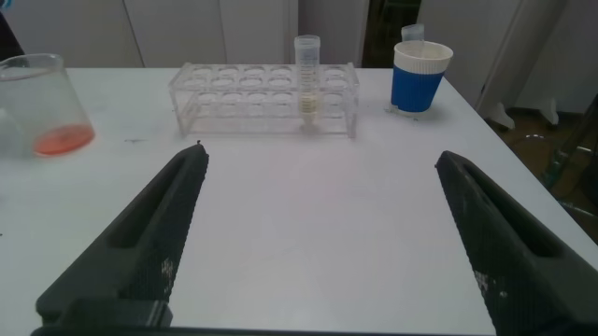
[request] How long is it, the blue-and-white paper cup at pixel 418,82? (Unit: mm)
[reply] 101 mm
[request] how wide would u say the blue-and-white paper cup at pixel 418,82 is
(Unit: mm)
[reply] 62 mm
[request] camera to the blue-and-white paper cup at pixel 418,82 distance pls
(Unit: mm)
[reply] 417 mm
